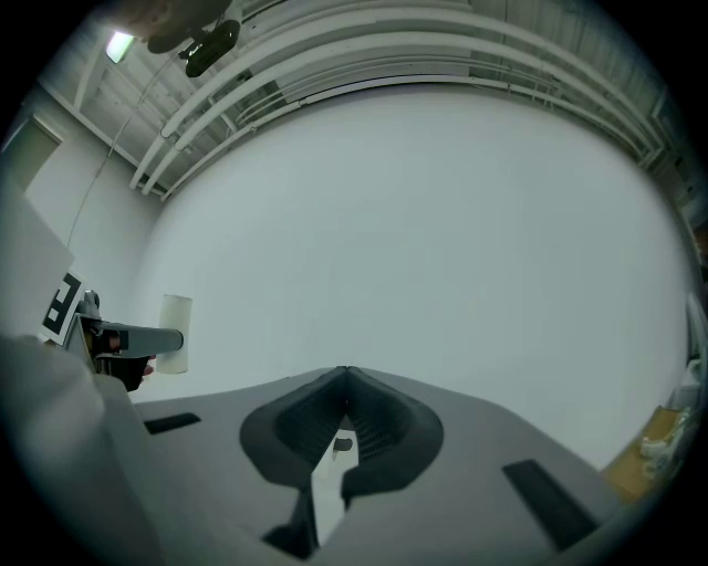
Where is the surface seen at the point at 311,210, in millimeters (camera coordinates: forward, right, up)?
(451, -120, 211)

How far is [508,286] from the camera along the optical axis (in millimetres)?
272

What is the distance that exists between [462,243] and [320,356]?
0.387 meters

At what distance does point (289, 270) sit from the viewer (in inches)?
15.92

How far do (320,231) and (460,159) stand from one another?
1.603 ft

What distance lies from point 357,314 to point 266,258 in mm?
307

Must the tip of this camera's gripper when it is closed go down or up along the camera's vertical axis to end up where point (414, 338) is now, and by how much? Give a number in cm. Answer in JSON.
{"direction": "down", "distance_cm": 4.9}

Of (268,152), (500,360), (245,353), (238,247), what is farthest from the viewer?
(268,152)

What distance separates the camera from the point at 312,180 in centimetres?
49.8

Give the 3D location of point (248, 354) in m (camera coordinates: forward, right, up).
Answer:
(0.361, -0.262, -0.177)

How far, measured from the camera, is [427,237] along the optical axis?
0.346 metres

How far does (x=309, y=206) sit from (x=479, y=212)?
0.459m

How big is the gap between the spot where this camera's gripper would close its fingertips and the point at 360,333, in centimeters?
21.7

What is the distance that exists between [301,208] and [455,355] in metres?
0.534

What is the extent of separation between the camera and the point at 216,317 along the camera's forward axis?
42.6 cm

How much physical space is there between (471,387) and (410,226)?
356 millimetres

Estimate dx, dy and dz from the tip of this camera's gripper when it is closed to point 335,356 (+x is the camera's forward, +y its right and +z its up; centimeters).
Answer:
(20.9, -2.7, -9.2)

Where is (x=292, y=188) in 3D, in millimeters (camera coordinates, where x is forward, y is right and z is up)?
(511, -207, 328)

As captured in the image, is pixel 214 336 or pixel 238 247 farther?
pixel 238 247

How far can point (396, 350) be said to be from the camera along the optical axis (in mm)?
293

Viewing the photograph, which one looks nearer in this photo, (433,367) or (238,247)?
(433,367)

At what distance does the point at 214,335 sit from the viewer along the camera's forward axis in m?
0.408

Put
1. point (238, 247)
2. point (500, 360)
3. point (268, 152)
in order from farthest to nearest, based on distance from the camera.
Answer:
point (268, 152) → point (238, 247) → point (500, 360)

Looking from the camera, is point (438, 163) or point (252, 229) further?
point (252, 229)

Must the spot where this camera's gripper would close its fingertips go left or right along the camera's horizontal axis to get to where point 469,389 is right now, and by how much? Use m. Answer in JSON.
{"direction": "right", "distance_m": 0.219}

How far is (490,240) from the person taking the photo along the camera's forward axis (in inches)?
12.13

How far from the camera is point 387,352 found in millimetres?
296
